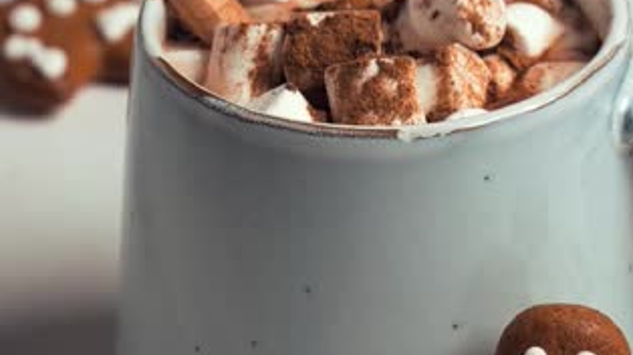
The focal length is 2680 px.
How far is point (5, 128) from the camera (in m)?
0.612
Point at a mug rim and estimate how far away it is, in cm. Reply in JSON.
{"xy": [410, 132], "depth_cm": 44.2}
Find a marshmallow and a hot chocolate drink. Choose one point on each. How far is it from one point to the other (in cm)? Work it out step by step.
Marshmallow: pixel (452, 9), depth ≈ 46.6 cm
Hot chocolate drink: pixel (390, 35), depth ≈ 48.1 cm
Offset across the image ≈ 1.2 cm
Depth offset = 48.1 - 46.6 = 1.5 cm
Straight-line distance = sqrt(offset across the image^2 + depth offset^2) = sqrt(1.2^2 + 1.5^2) = 1.9 cm
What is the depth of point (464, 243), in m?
0.454
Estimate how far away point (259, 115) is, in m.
0.445
